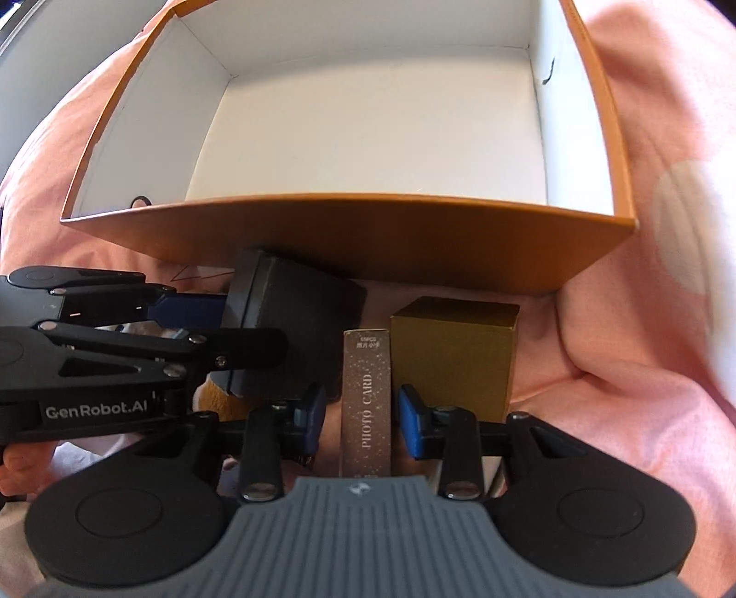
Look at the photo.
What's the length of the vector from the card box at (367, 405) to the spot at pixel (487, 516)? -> 9.5 centimeters.
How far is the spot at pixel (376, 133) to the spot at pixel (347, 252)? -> 12.8 centimeters.
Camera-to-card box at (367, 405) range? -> 14.0 centimeters.
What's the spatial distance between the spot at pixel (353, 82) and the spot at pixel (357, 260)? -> 17.8 centimeters.
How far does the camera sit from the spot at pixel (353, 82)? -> 23.8 centimeters.
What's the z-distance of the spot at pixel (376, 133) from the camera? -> 22.6 centimeters.
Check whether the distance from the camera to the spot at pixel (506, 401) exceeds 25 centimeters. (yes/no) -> No.
